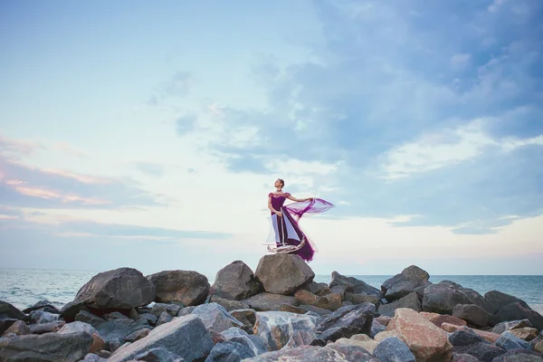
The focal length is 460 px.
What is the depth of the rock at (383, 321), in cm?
979.7
